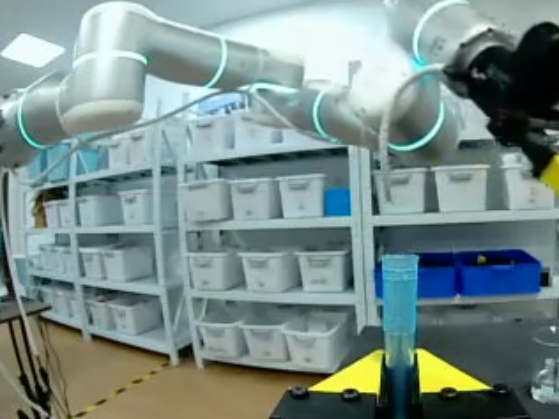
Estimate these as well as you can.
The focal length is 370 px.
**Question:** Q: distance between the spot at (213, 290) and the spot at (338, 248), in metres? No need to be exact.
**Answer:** 0.9m

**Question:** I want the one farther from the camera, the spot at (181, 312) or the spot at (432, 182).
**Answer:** The spot at (181, 312)

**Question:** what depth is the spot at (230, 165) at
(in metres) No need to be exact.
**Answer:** 2.7m

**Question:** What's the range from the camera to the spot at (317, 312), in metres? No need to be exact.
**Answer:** 2.3m

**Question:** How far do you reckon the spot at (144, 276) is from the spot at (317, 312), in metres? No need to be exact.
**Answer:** 1.5m

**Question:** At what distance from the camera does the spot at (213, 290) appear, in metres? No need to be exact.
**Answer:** 2.3m

